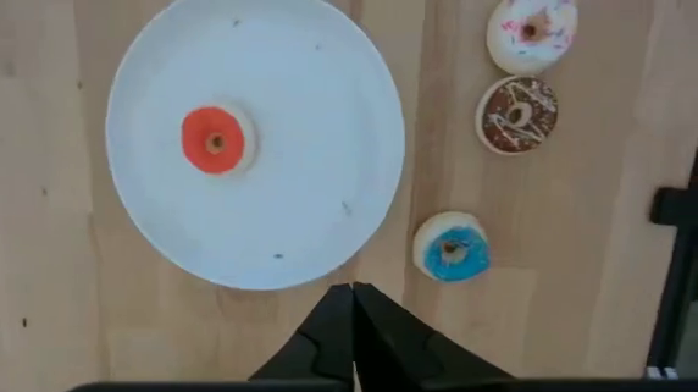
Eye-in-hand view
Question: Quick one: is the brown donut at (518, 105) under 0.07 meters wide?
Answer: Yes

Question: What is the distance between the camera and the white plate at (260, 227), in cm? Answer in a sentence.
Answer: Seen from the camera, the white plate at (260, 227) lies at a depth of 27.5 centimeters.

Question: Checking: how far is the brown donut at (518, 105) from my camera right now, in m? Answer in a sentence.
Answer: The z-distance from the camera to the brown donut at (518, 105) is 0.243 meters.

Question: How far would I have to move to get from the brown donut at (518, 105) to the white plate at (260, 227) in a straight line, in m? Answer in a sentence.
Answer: A string stretched from the brown donut at (518, 105) to the white plate at (260, 227) would measure 0.183 meters.

